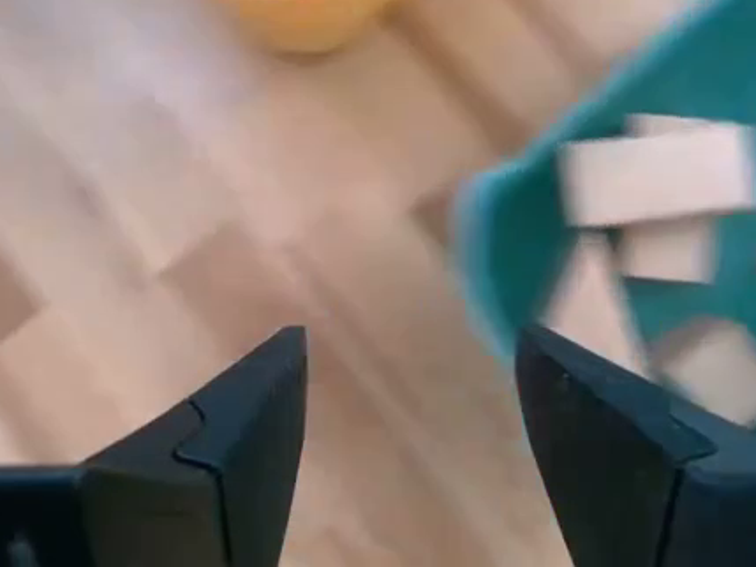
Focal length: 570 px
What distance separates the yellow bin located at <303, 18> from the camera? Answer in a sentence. As far as I can tell, the yellow bin located at <303, 18> is 6.9in from the camera.
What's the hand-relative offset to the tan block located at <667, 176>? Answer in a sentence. In the tool frame, the tan block located at <667, 176> is offset from the fingertips by 3.7in to the right, 0.5in up and 3.8in forward.
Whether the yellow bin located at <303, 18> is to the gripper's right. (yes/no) No
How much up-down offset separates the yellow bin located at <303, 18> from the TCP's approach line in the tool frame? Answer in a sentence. The gripper's vertical error to the yellow bin located at <303, 18>, expressed in its own frame, is 2.4in up.
